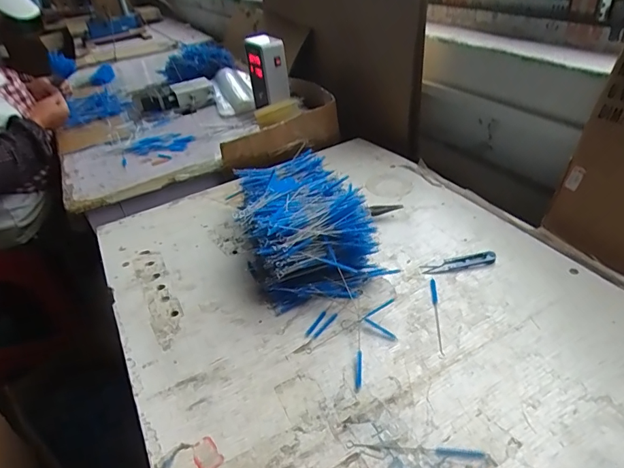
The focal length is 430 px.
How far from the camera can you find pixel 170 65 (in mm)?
1430

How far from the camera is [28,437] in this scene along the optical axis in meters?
0.913

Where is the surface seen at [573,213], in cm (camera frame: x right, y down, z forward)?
(38.8, -3.1, 64.4)

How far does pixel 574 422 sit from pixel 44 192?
1.262 m

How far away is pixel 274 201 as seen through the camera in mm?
641

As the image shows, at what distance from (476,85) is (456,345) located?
53.4 centimetres

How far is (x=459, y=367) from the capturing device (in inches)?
18.96

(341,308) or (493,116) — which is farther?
(493,116)

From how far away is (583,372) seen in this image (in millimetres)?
464

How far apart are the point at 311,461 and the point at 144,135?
3.276 feet

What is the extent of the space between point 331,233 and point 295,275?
0.239ft

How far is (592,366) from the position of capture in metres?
0.468

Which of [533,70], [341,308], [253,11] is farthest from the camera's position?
[253,11]

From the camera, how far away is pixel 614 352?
0.479 meters

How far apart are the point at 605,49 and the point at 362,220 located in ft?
1.510

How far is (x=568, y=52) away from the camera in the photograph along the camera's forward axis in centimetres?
70.3

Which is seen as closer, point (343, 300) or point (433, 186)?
point (343, 300)

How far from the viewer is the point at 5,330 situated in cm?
132.2

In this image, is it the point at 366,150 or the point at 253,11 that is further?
the point at 253,11

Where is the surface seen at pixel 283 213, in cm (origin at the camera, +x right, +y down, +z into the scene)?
(-4.0, -2.9, 60.2)

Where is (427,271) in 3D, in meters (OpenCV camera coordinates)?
(0.162, 0.053, 0.612)

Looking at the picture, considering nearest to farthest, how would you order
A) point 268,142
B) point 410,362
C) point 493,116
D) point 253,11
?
point 410,362 < point 493,116 < point 268,142 < point 253,11
